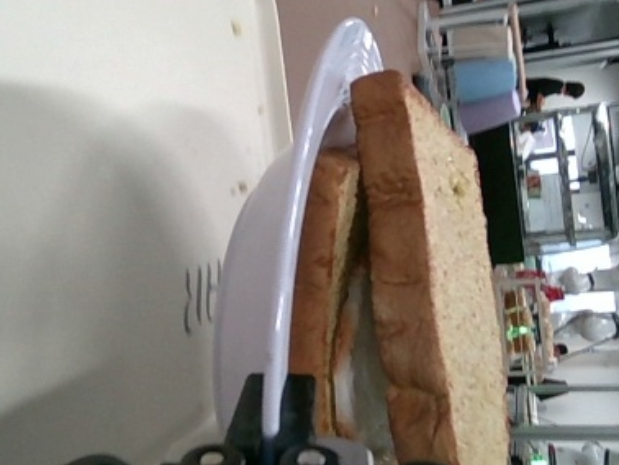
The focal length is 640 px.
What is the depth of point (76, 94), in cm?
24.2
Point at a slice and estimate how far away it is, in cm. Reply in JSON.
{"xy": [431, 264], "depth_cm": 19.4}
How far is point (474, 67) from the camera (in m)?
1.152
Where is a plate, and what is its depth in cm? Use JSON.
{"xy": [256, 288], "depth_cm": 16.8}
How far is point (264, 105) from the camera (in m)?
0.418
